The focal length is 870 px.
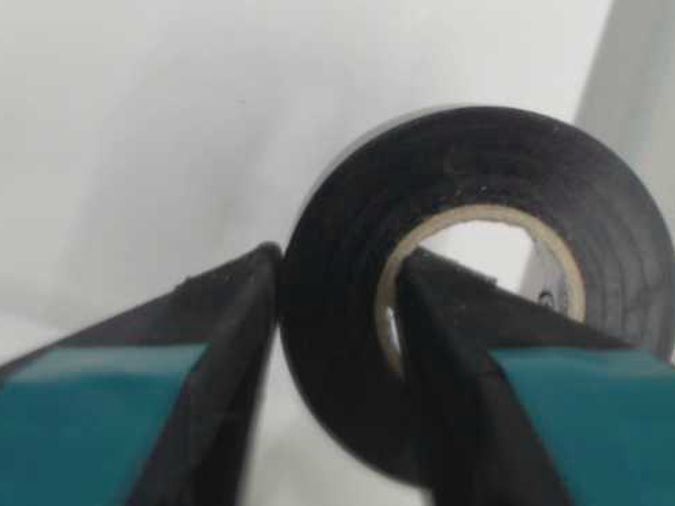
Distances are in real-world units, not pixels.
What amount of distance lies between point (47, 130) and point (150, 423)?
0.466 ft

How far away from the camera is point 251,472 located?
0.717 ft

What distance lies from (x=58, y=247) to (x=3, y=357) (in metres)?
0.031

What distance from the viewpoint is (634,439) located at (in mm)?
76

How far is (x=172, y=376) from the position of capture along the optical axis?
9.7cm

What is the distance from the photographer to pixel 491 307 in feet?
0.393

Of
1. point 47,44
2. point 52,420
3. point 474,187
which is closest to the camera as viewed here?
point 52,420

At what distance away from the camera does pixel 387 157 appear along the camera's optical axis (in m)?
0.136

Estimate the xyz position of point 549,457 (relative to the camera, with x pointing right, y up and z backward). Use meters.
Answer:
(0.018, -0.018, -0.076)

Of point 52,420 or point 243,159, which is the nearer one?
point 52,420

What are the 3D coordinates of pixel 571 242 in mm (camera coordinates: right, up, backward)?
(36, 2, -136)

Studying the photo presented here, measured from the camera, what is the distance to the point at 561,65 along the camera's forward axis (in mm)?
215

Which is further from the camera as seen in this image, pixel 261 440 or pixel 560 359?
pixel 261 440

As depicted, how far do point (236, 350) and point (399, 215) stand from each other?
3.5cm

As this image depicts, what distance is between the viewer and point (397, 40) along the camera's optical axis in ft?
0.700

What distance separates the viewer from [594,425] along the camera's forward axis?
7.9 centimetres

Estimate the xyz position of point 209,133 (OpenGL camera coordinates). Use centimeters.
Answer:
(-3.2, 2.9, -21.4)

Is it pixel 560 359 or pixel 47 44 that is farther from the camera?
pixel 47 44

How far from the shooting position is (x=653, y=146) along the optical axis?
212mm

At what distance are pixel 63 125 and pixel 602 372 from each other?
161mm

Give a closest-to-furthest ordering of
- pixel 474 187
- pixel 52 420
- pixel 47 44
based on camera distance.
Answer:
pixel 52 420 → pixel 474 187 → pixel 47 44

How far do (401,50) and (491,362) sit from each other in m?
0.133

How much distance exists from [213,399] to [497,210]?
5.4cm
